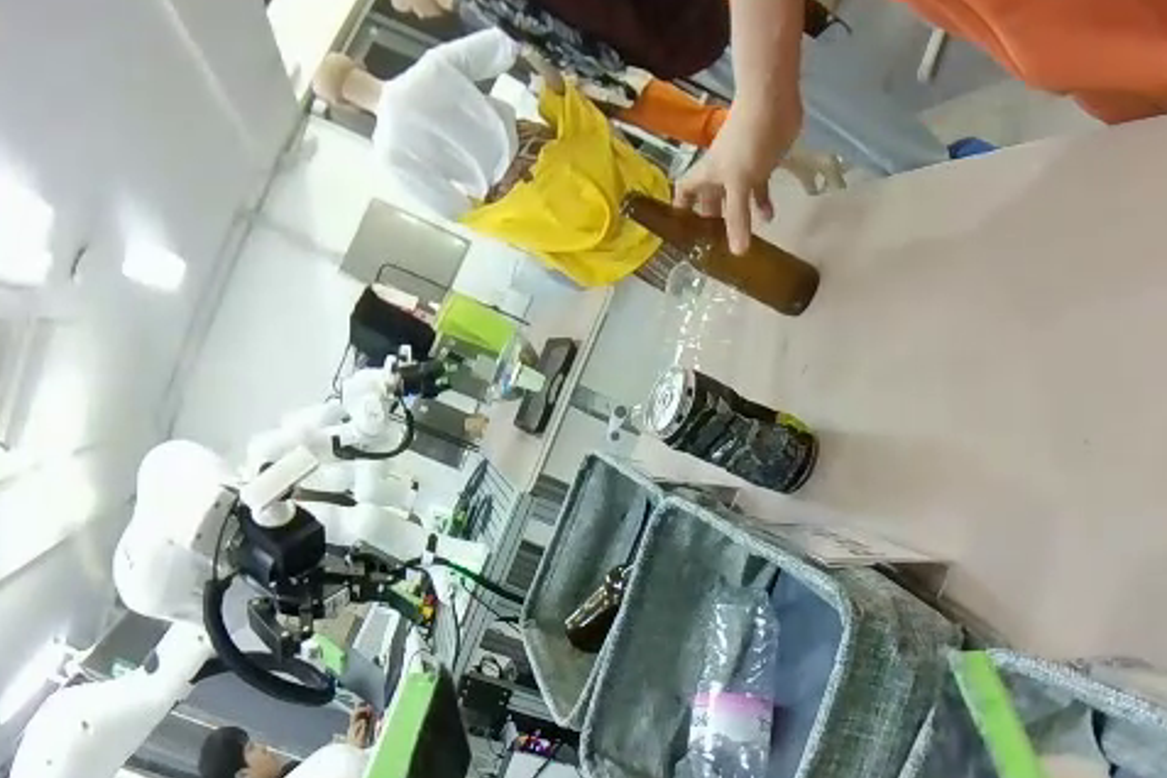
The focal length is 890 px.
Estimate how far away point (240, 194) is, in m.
4.611
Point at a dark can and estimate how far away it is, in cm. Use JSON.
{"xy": [698, 414], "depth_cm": 63.7}
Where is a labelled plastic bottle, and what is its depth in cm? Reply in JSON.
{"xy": [735, 696], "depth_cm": 56.3}
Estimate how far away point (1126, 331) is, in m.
0.428
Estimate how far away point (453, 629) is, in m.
2.285
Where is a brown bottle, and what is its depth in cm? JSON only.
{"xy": [774, 275], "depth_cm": 79.2}
